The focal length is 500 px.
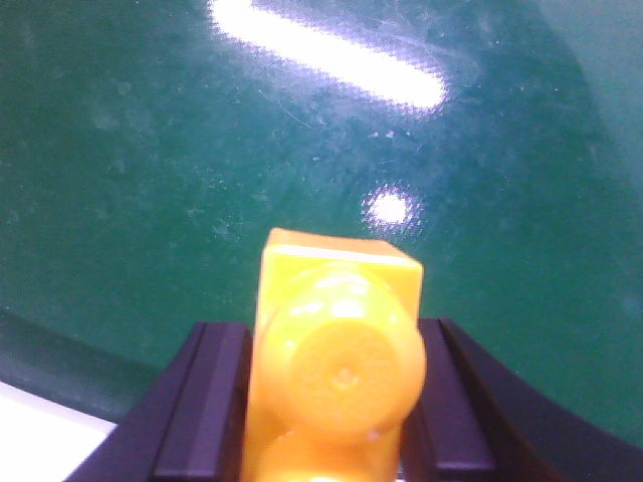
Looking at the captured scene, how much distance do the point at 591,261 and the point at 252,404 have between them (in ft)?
0.932

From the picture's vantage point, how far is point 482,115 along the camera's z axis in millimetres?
333

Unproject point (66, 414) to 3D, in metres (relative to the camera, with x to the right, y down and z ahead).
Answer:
(-0.132, 0.099, 0.263)

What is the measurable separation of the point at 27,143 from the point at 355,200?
7.75 inches

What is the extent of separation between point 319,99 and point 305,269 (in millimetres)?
246

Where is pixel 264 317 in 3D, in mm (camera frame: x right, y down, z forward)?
(-11, 18, 95)

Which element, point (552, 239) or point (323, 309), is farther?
point (552, 239)

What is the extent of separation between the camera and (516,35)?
352mm

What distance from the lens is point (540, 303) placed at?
303mm

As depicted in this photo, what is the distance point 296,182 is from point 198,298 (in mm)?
91

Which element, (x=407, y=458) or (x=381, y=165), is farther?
(x=381, y=165)

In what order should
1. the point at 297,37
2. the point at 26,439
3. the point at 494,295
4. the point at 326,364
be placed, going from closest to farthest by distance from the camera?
the point at 326,364, the point at 26,439, the point at 494,295, the point at 297,37

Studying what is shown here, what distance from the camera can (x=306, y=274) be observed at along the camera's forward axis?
0.307ft

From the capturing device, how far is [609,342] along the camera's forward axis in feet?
0.988

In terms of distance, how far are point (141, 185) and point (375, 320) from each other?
0.248m

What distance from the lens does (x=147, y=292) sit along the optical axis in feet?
0.926

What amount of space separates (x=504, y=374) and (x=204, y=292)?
8.63 inches

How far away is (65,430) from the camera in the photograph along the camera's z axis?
261 mm

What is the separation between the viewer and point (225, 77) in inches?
12.66

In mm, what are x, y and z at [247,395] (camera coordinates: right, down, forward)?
(-14, 33, 98)

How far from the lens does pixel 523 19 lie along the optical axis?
1.169 feet

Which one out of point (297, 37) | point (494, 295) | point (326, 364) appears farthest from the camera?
point (297, 37)

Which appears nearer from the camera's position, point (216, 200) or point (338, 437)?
point (338, 437)
